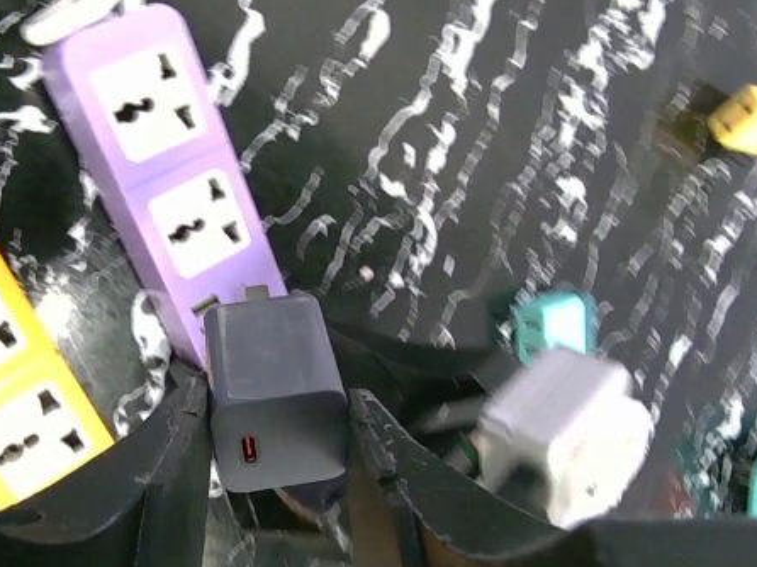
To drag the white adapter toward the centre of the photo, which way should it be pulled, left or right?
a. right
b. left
b
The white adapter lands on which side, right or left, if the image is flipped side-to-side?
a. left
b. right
a
